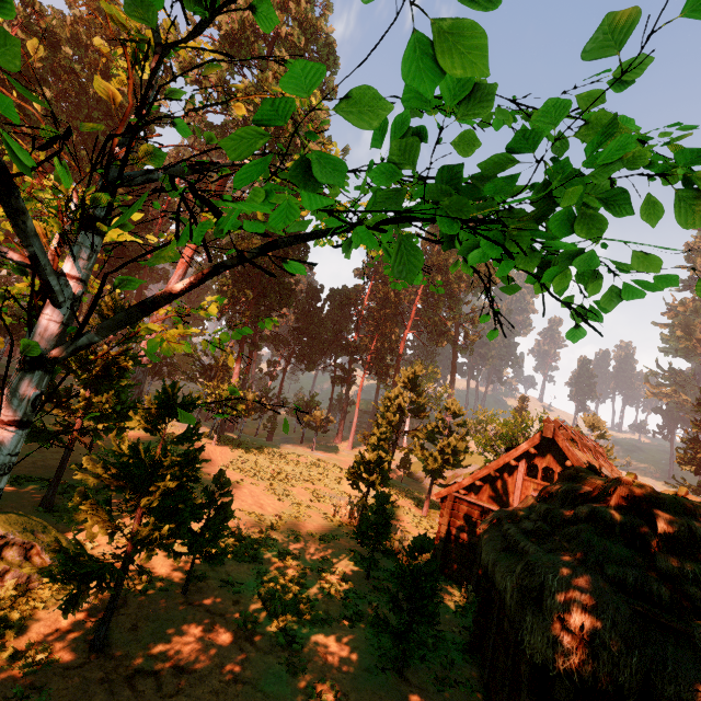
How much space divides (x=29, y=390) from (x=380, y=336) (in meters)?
52.9

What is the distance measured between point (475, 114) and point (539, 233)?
1.29m

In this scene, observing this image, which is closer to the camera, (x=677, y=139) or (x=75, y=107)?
(x=677, y=139)

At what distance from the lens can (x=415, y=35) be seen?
134 cm

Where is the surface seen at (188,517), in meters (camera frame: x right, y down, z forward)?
(-4.34, 4.49, 9.42)

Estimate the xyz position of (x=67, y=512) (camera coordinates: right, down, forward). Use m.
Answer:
(-11.07, 6.32, 13.70)

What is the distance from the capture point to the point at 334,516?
2178cm

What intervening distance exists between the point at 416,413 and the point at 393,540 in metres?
13.6

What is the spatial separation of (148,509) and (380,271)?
171 feet

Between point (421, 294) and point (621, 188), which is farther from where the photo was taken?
point (421, 294)

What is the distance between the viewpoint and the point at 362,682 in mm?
9109

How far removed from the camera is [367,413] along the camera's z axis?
74875 millimetres

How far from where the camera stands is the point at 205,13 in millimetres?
3570

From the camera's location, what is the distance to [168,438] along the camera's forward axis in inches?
1067

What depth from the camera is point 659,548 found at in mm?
7215

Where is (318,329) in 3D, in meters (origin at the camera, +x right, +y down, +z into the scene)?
(-4.84, -3.20, 52.50)

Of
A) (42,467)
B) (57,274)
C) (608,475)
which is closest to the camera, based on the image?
(57,274)

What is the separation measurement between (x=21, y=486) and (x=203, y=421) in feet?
116

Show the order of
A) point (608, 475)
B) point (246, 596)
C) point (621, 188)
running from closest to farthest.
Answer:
point (621, 188) < point (246, 596) < point (608, 475)

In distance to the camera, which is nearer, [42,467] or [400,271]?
[400,271]

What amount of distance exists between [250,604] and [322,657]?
9.41ft

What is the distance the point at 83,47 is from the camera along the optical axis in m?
31.2

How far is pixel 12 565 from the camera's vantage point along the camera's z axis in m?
9.19
